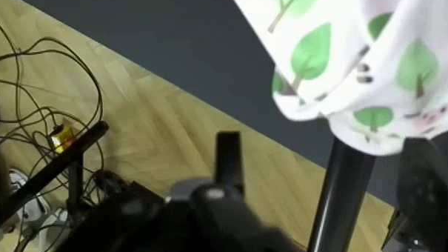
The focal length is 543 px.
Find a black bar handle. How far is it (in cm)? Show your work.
Location: (341, 205)
Opposite edges: (318, 205), (357, 217)
Apparent span = √((357 − 318)² + (217 − 205)²) = 41 px
True span ≈ 2.0 cm
Depth = focal length × true span ÷ apparent span = 543 × 2.0 ÷ 41 = 26.5 cm
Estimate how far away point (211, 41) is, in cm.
54.6
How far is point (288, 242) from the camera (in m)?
0.100
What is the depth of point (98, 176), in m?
2.354
